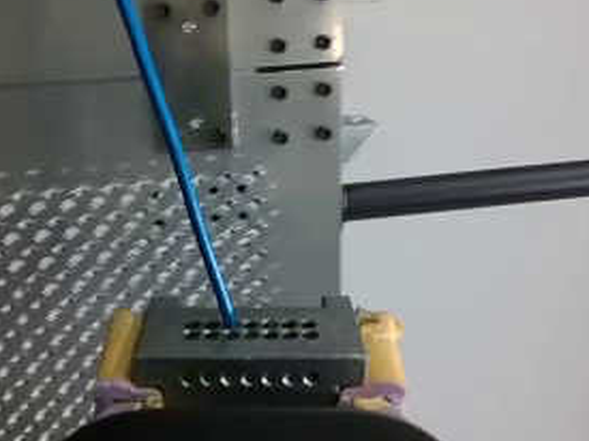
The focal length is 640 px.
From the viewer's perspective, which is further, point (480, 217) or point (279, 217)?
point (480, 217)

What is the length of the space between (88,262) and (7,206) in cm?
6.6

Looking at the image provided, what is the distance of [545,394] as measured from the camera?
60.3 cm

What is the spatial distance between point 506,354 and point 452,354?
49 millimetres

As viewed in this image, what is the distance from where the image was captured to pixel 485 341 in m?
0.57

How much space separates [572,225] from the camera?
552 mm

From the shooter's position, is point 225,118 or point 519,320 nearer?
point 225,118

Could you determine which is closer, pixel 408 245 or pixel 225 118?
pixel 225 118

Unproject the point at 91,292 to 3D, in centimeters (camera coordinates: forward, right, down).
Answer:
(45.3, -14.6, 5.2)

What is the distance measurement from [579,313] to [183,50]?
40.7cm

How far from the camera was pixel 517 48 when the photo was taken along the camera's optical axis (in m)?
0.50

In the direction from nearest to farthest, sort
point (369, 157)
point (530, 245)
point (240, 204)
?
point (240, 204), point (369, 157), point (530, 245)

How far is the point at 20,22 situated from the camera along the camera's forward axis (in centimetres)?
39.4

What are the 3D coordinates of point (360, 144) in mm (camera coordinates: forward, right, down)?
(478, 48, -55)

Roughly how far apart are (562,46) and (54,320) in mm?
430

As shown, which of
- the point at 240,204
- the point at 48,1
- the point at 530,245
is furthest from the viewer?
the point at 530,245

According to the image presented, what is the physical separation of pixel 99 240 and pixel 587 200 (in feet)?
1.28

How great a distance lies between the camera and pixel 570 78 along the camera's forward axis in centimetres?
52.1

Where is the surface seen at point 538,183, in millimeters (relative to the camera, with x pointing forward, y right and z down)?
(530, 192, -29)

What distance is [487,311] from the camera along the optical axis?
563 millimetres

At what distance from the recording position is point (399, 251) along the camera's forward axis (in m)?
0.53

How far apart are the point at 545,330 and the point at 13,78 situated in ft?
1.55

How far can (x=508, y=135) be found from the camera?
1.722ft
